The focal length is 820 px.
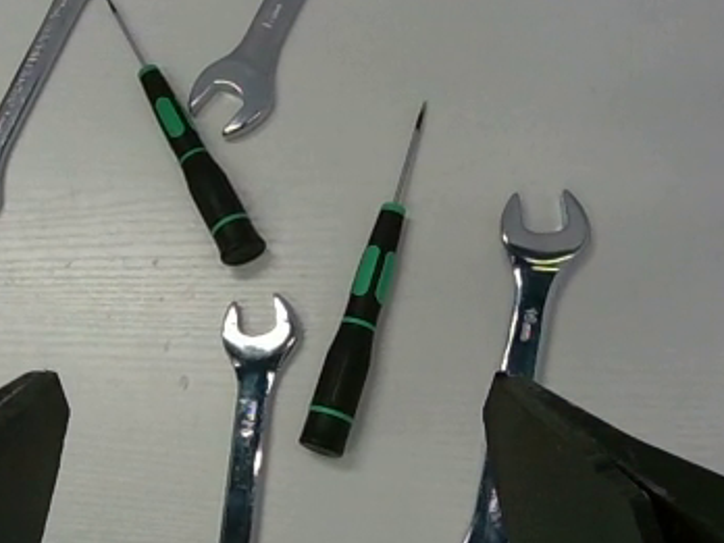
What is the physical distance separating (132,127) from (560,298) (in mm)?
185

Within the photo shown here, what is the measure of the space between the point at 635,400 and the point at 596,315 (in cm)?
3.3

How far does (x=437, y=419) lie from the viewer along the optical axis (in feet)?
0.973

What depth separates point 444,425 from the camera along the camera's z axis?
0.971ft

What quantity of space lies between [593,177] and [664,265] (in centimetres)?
4.2

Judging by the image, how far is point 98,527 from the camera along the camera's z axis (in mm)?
288

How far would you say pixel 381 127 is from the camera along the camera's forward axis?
332 mm

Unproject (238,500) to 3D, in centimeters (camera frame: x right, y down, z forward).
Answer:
(-4.4, 8.1, 28.7)

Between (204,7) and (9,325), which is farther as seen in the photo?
(204,7)

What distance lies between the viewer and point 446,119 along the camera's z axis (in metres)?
0.333

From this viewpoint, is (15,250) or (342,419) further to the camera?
(15,250)

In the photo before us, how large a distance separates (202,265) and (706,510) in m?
0.254

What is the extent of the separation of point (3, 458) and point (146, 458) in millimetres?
189

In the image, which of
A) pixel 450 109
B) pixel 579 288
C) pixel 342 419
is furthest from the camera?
pixel 450 109

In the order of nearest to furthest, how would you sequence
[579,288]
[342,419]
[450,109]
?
[342,419], [579,288], [450,109]

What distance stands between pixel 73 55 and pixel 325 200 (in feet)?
0.438

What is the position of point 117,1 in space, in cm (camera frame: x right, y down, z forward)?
(-10.9, -12.1, 35.7)

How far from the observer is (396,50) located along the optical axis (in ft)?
1.125

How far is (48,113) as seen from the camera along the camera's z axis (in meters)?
0.341

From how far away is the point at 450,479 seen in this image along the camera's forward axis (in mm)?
290

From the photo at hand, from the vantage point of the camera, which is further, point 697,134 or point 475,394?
point 697,134

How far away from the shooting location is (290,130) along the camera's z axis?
0.334 meters

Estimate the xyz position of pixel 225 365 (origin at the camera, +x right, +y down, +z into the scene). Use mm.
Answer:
(-52, 35, 305)
